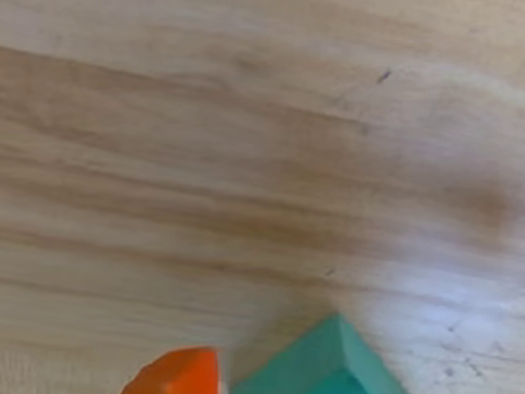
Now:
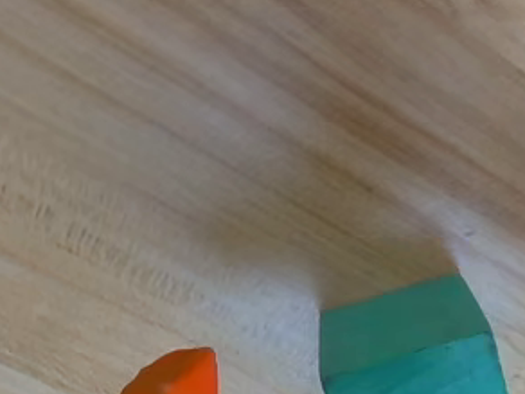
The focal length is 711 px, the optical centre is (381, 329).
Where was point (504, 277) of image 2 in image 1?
[381, 299]
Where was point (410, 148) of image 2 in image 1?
[241, 218]
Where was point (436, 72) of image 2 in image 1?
[233, 144]
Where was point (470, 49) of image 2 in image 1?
[254, 111]
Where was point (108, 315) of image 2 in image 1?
out of view
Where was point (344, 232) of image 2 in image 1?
[216, 314]
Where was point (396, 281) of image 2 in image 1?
[283, 339]
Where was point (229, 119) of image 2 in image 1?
[72, 255]
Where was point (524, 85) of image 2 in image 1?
[318, 123]
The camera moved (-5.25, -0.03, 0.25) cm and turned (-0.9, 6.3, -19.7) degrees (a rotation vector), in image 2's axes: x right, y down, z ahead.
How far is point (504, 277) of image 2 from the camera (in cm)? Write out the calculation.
Match in image 1: (381, 299)
Lens distortion: small
Without the rotation = (381, 299) rotated by (0.9, -6.3, 19.7) degrees = (316, 276)
Shift in x = 316 − 504 = -188 px
Pixels from centre = 316 − 381 = -65 px
Depth = (focal length × move right − pixels from centre × move ahead) / shift = (711 × (-5.25) − (-65) × 0.25) / (-188) = (-3732.75 − (-16.25)) / (-188) = -3716.5 / (-188) = 19.8 cm
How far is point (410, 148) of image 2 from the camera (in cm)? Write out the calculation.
Match in image 1: (241, 218)
Lens distortion: small
Without the rotation = (241, 218) rotated by (0.9, -6.3, 19.7) degrees = (208, 148)
Shift in x = 208 − 410 = -202 px
Pixels from centre = 208 − 381 = -173 px
Depth = (focal length × move right − pixels from centre × move ahead) / shift = (711 × (-5.25) − (-173) × 0.25) / (-202) = (-3732.75 − (-43.25)) / (-202) = -3689.5 / (-202) = 18.3 cm
